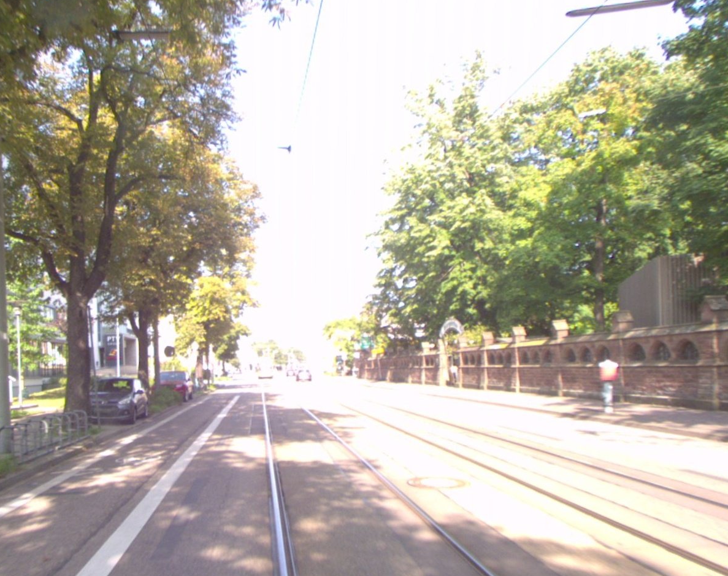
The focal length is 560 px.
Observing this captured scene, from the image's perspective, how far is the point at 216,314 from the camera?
39.5m

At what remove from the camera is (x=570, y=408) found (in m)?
18.5

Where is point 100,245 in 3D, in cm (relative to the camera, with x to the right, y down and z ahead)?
(-689, -117, 1381)

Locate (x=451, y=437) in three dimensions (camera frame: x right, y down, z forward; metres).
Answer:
(1.77, 3.22, 12.29)

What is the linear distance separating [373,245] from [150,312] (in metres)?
36.4

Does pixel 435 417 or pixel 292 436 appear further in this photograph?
pixel 435 417

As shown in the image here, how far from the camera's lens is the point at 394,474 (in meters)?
8.21

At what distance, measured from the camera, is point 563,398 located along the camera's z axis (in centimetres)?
2173

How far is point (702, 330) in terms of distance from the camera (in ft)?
53.0

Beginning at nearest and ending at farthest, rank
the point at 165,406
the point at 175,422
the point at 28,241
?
the point at 28,241 < the point at 175,422 < the point at 165,406

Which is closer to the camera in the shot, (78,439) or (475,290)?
(78,439)

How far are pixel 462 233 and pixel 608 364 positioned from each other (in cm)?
2109

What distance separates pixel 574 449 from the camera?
10755 millimetres

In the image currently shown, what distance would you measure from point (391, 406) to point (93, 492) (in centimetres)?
1526

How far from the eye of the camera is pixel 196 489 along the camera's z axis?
7.07 meters

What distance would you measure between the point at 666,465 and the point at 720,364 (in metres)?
7.49

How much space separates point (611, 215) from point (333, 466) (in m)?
32.6

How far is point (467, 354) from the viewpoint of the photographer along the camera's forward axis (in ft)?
105

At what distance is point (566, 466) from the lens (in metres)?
9.06

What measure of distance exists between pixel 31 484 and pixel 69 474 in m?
0.75

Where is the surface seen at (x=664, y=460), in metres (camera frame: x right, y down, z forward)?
(4.60, 2.79, 9.72)

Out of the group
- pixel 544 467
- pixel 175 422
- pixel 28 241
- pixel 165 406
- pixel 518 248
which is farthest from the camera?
pixel 518 248

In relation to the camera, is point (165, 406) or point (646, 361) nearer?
point (646, 361)
